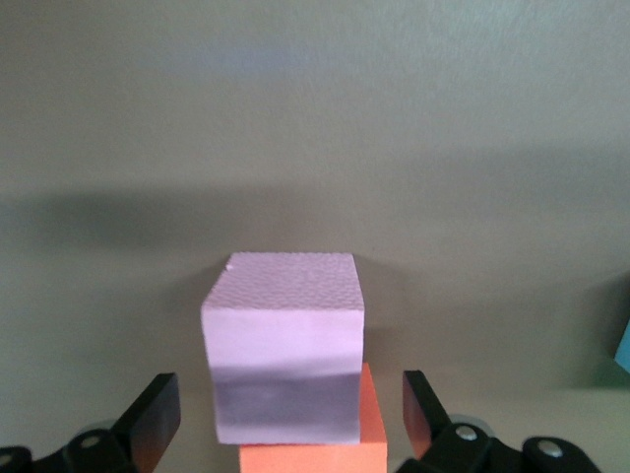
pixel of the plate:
Not in frame.
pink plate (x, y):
Not visible.
